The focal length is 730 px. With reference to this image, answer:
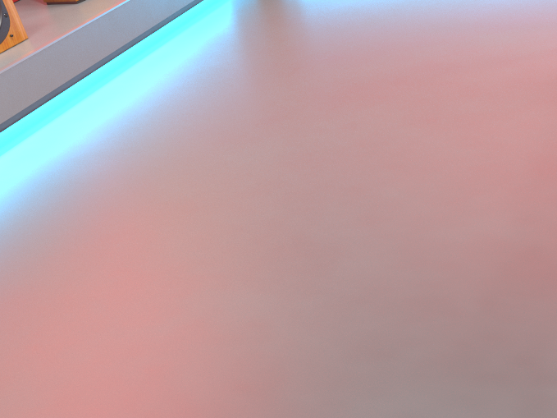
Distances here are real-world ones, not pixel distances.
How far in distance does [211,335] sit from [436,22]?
171 cm

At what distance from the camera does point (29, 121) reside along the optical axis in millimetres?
2745

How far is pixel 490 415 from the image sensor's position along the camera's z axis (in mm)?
1090

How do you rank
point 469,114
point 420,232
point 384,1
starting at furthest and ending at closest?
point 384,1, point 469,114, point 420,232

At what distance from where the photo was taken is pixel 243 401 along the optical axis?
1.24 metres

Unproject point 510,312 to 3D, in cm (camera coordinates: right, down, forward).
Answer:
(41, 18, 127)

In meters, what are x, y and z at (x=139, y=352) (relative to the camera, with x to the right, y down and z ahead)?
(-0.27, 0.28, 1.42)

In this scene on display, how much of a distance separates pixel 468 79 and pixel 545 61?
0.24 meters

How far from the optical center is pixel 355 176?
5.96ft

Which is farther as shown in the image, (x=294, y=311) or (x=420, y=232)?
(x=420, y=232)

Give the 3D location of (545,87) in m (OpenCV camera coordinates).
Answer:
(0.74, -0.34, 1.99)

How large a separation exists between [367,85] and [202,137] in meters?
0.54

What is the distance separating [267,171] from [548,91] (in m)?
0.80

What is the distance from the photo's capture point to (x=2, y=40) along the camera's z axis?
2.68 m

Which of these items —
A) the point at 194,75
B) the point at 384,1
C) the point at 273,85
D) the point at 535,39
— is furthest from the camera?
the point at 384,1

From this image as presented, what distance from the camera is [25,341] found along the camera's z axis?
1.55m

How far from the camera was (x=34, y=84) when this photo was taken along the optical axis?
102 inches

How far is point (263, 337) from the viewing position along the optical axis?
1.37m

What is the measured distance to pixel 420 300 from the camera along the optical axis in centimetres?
135

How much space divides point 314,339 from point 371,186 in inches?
21.1

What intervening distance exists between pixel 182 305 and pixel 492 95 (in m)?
1.08

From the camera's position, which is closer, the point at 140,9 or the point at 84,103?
the point at 84,103

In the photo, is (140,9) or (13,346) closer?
(13,346)
